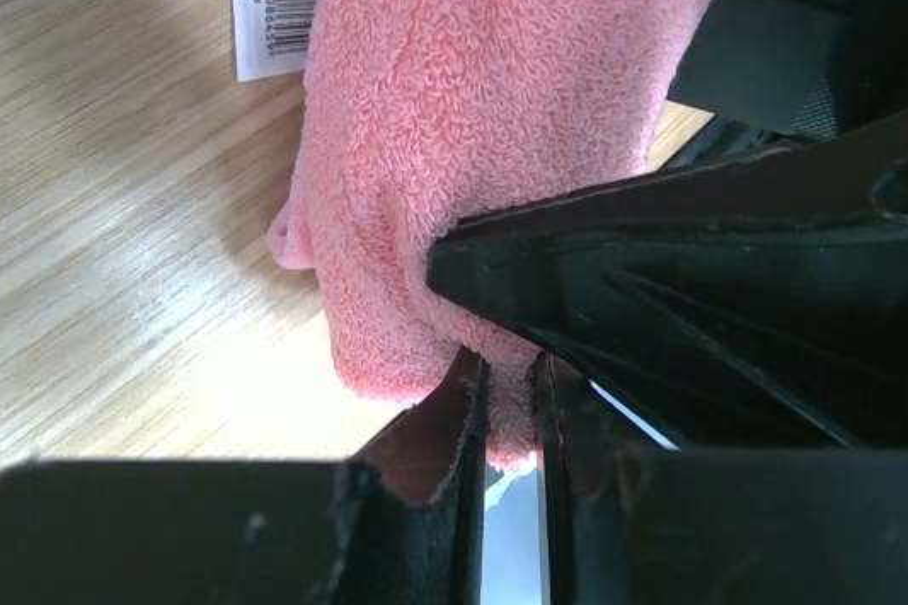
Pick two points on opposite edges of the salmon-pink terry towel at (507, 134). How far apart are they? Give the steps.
Real span ≈ 6.3 cm
Opposite edges: (307, 98), (644, 160)
Span in pixels = √((644 - 307)² + (160 - 98)²) = 343 px
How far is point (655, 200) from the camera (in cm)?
9.3
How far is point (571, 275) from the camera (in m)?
0.103
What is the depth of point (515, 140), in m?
0.111
